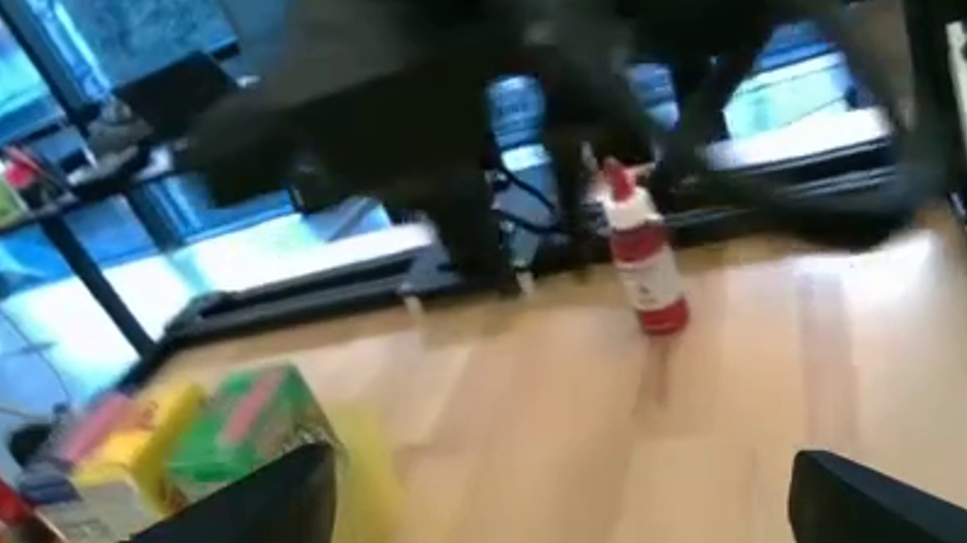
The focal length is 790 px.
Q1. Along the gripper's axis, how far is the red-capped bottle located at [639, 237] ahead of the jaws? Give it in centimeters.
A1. ~38.3 centimeters.

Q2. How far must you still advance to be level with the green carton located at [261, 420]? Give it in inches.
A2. ~9.9 inches.

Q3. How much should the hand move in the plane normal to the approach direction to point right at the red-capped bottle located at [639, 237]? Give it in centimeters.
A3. 8.2 centimeters right, then 4.9 centimeters down.

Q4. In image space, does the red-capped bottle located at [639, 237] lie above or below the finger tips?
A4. Above.

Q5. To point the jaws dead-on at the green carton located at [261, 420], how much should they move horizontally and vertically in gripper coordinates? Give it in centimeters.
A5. 12.1 centimeters left, then 11.1 centimeters down.

